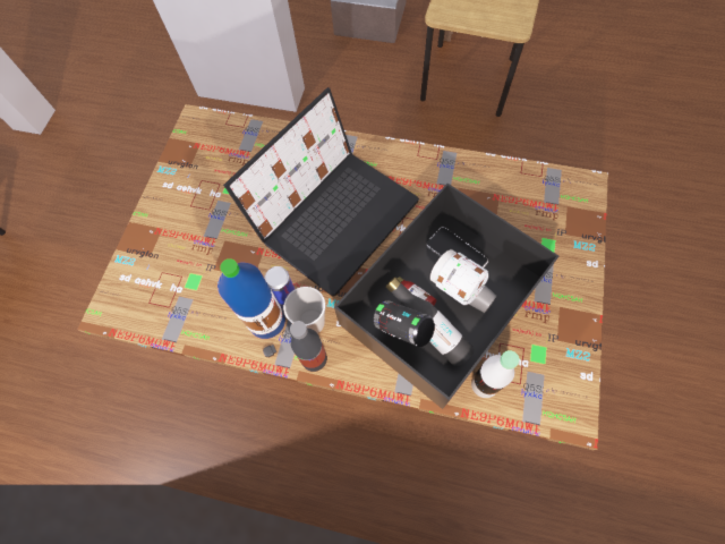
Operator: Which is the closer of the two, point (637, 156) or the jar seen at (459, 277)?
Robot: Closer: the jar seen at (459, 277)
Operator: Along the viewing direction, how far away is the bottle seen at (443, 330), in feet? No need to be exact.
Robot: That's 3 ft.
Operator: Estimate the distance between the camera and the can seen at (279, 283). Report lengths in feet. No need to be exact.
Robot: 3 ft.
